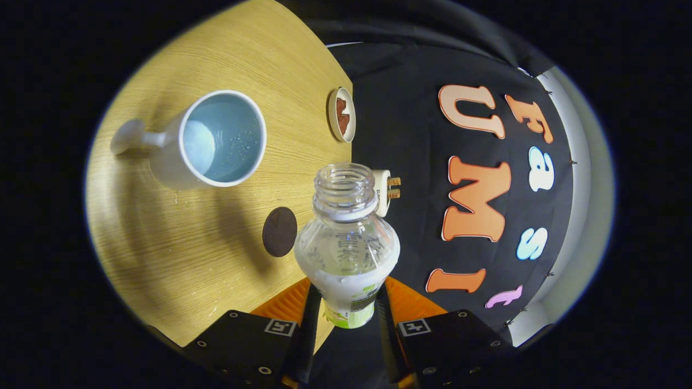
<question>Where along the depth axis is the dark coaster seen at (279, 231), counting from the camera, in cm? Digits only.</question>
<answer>31.7</answer>
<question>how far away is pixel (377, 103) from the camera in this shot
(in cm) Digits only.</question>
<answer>70.8</answer>
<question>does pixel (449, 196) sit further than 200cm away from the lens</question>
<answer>no</answer>
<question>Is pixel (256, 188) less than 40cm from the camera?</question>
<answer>yes</answer>
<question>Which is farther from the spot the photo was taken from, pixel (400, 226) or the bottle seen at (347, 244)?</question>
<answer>pixel (400, 226)</answer>
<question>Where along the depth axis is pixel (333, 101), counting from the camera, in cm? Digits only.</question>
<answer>48.1</answer>
